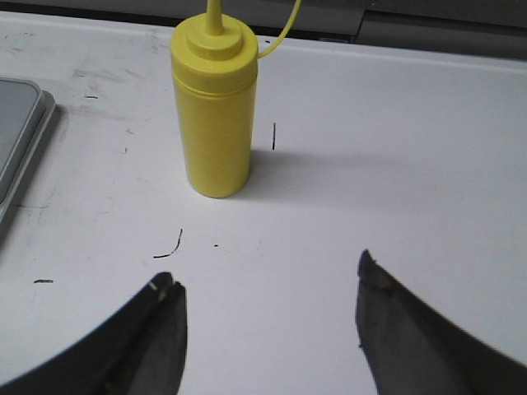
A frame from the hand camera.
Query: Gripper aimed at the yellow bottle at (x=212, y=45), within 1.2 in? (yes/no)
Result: no
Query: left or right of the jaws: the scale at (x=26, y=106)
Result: I'd say left.
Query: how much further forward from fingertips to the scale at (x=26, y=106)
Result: Roughly 300 mm.
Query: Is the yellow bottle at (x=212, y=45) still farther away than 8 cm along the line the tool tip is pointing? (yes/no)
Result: yes
